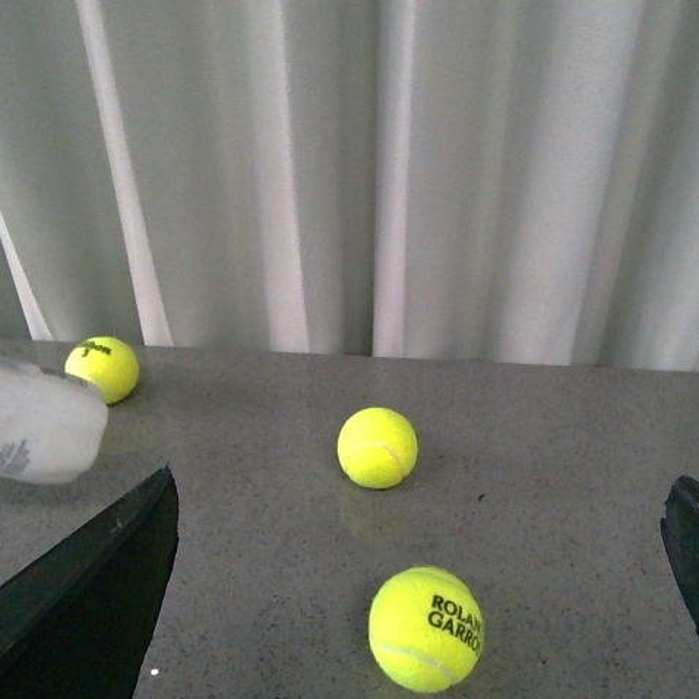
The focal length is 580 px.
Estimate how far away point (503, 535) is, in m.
0.457
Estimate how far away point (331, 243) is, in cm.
64.5
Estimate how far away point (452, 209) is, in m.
0.617
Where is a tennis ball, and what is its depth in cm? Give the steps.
Position in the image: (426, 620)
Edge pixels: (375, 654), (476, 604)
Apparent size = √((476 - 375)² + (654 - 604)²) = 113 px
Real size ≈ 6.4 cm
Distance = focal length × real size / apparent size = 580 × 6.4 / 113 = 32.8 cm
